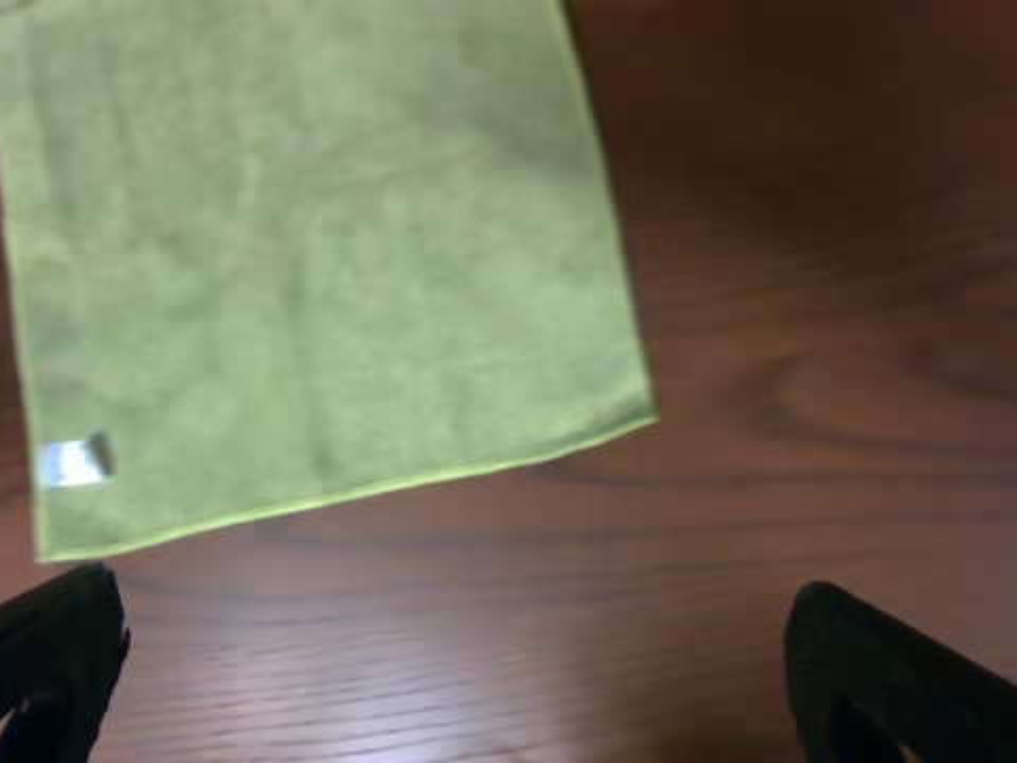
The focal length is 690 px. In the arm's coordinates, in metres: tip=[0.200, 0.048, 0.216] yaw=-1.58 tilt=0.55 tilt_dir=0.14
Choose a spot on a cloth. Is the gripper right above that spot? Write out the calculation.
Cloth: at (318, 285)
Going straight down, the gripper lands at: (495, 508)
Gap right in the picture: about -0.086 m
Gap up in the picture: about 0.106 m
Picture right, in the arm's axes = (cos(yaw), sin(yaw)) = (cos(-1.58), sin(-1.58)) = (-0.009, -1.000)
Picture up, in the arm's axes = (-sin(yaw), cos(yaw)) = (1.000, -0.009)
Move = gap right * picture right + gap up * picture up = -0.086 * (-0.009, -1.000) + 0.106 * (1.000, -0.009) = (0.107, 0.085) m
Target = tip + move = (0.200, 0.048) + (0.107, 0.085) = (0.307, 0.133) m
Length of the move = sqrt(0.107^2 + 0.085^2) = 0.137 m
Lined up (within 0.02 m)? 0.137 >= 0.02, so no
